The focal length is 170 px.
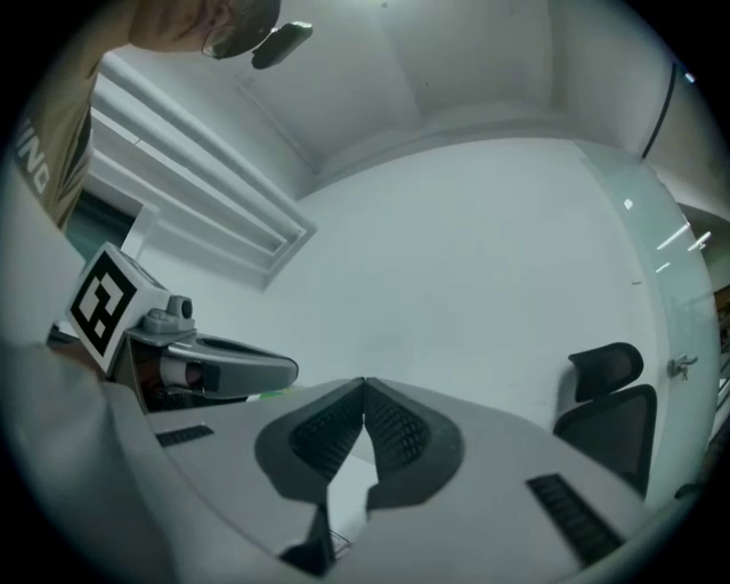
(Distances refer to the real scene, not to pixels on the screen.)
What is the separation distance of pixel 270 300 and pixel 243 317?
0.245 m

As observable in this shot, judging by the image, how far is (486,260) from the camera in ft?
2.050

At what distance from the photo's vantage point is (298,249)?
1.216 m

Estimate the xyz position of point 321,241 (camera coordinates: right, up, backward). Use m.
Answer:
(-0.309, 0.336, -1.118)

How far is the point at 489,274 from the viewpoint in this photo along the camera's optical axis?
605mm

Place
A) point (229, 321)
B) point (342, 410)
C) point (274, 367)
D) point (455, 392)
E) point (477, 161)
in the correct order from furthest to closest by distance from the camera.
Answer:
point (229, 321) → point (477, 161) → point (455, 392) → point (274, 367) → point (342, 410)

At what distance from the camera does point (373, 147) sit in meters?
1.473

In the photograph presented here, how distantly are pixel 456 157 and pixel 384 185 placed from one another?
0.498 meters

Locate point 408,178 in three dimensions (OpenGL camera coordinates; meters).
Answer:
(0.266, 0.708, -0.954)

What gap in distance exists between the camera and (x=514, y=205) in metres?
0.618

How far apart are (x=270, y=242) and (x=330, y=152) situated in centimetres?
135.4

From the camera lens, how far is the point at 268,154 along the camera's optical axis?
4.139 feet

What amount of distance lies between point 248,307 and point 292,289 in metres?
0.424

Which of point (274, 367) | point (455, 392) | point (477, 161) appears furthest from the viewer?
point (477, 161)

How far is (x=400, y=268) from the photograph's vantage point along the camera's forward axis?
31.15 inches

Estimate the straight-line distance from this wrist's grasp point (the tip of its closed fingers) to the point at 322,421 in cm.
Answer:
4.3

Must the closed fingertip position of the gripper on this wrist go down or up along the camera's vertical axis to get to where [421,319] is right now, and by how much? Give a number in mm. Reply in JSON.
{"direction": "down", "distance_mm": 66}

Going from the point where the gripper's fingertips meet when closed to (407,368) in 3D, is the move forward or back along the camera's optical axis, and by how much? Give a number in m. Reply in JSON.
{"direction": "forward", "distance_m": 0.534}

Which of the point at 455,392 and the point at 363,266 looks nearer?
the point at 455,392

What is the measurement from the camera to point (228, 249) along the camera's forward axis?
1055 mm

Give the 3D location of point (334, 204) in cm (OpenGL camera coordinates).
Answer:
(-23.7, 64.2, -119.0)

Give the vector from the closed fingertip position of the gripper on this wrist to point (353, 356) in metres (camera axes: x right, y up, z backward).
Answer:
(-0.056, -0.250, -0.656)

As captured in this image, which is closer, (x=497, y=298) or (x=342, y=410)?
(x=342, y=410)

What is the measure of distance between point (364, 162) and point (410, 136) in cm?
52.9

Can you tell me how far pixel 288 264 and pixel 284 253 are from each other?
13.8 centimetres

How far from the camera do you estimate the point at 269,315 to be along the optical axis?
3.730ft

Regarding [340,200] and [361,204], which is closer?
[361,204]
